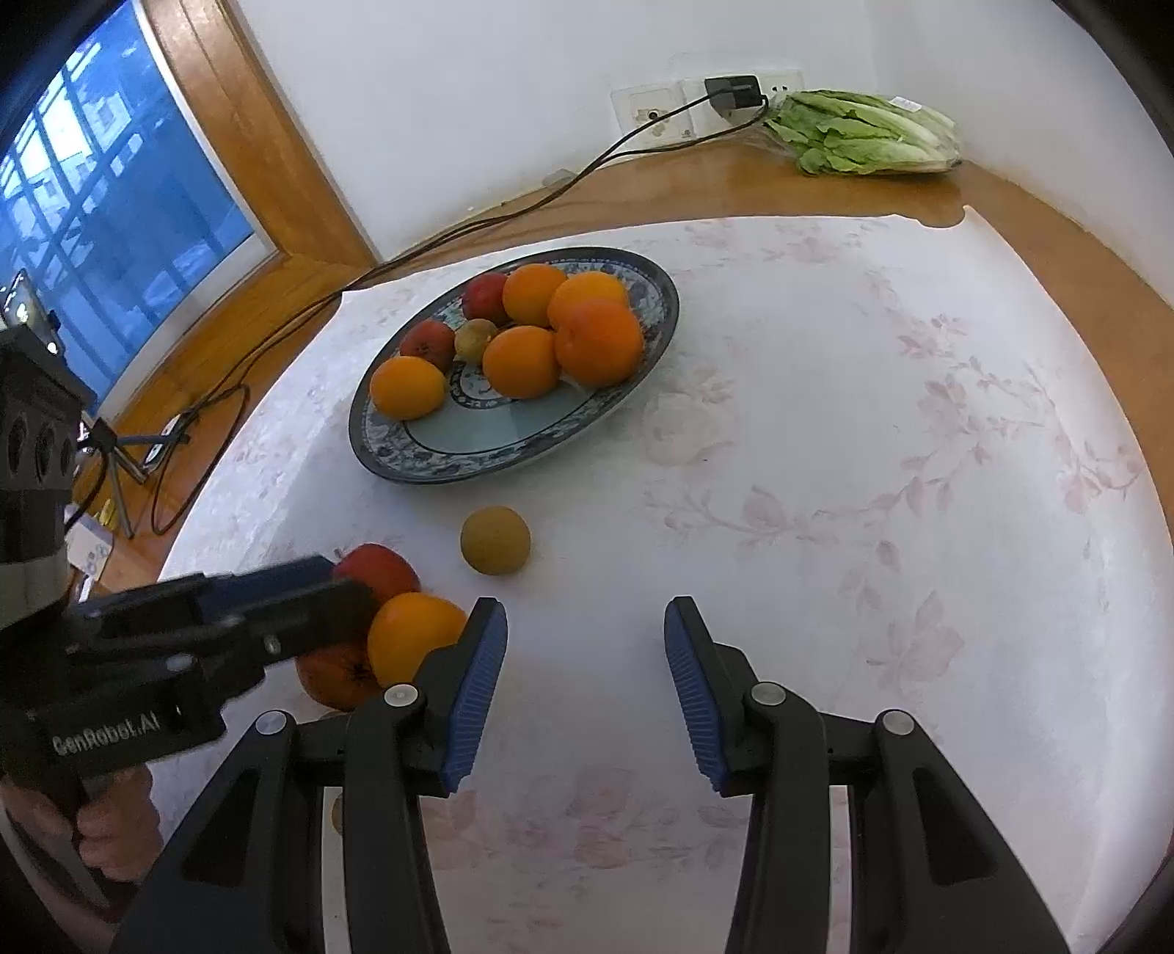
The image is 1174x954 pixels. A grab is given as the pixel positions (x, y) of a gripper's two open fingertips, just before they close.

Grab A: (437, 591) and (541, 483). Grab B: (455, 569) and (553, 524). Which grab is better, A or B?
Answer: B

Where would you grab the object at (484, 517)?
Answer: [[451, 543], [570, 560]]

